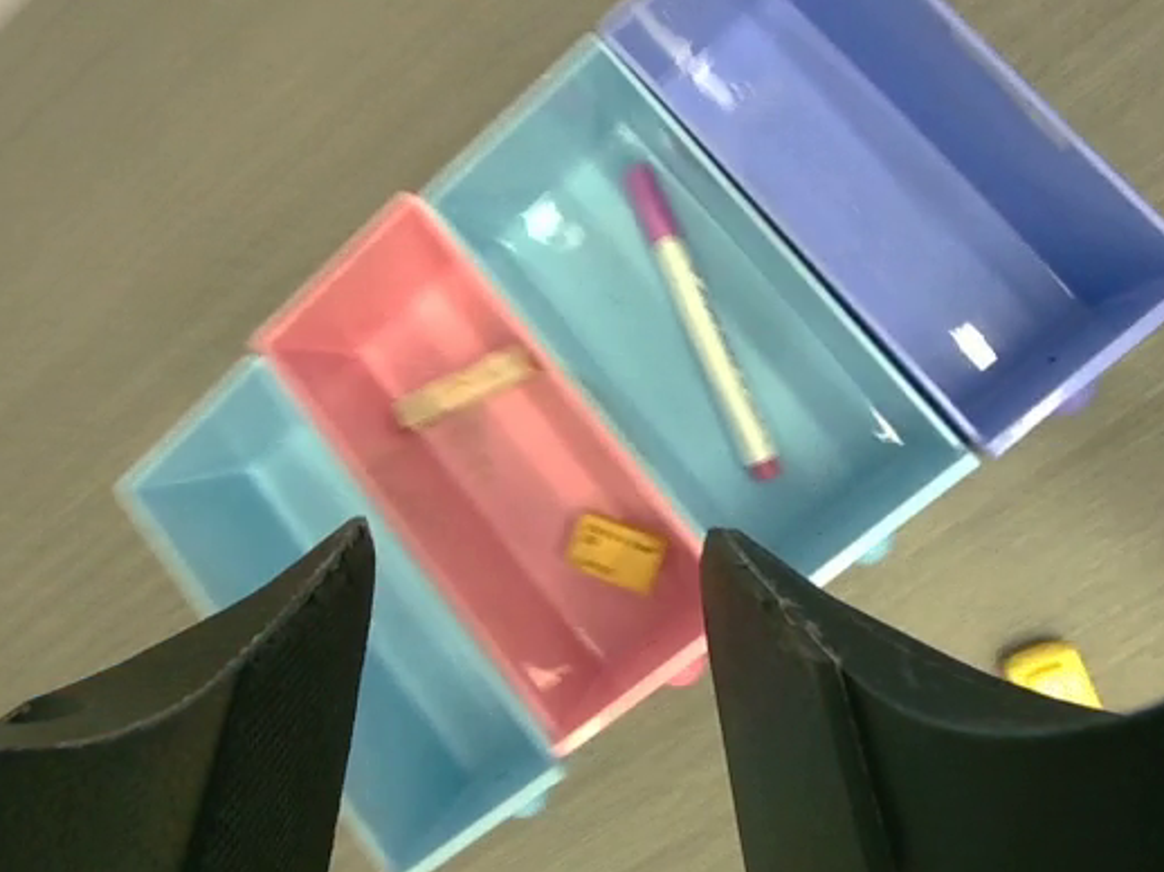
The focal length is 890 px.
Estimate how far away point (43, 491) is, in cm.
39.3
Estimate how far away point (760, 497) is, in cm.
31.6
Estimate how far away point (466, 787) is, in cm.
33.6
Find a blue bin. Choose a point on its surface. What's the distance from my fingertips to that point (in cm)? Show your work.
Where the fingertips would meet: at (546, 538), depth ≈ 14.9 cm
Blue bin: at (531, 198), depth ≈ 32.9 cm
Forward = object depth − fingertip depth = 32.9 − 14.9 = 18.0 cm
Right of the fingertips ≈ -1.0 cm
Down from the fingertips ≈ -10.4 cm
Distance = √(forward² + right² + down²) = √(18.0² + (-1.0)² + (-10.4)²) = 20.8 cm
